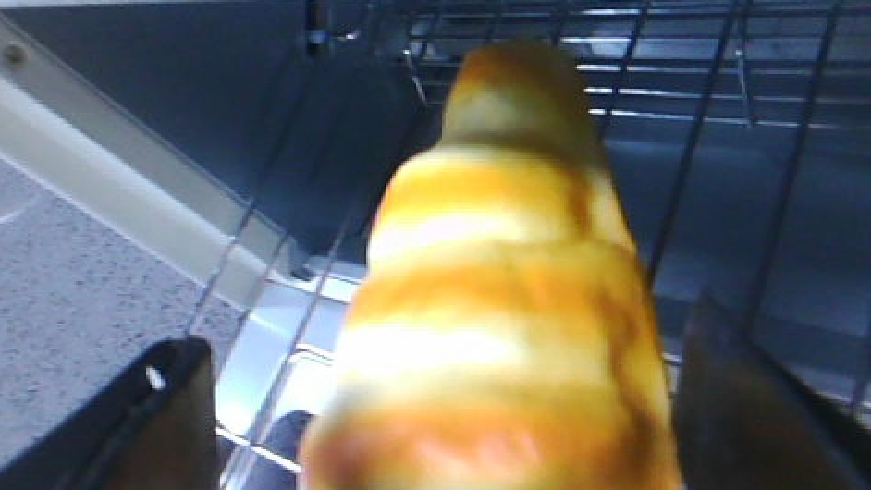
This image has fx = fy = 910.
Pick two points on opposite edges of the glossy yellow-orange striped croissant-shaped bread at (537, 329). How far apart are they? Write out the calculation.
Physical size ≈ 4.0 cm
Edge pixels: (346, 329), (655, 329)
Apparent size = 655 − 346 = 309 px
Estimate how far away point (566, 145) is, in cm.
13.1
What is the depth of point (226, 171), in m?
0.274
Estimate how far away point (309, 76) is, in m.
0.296
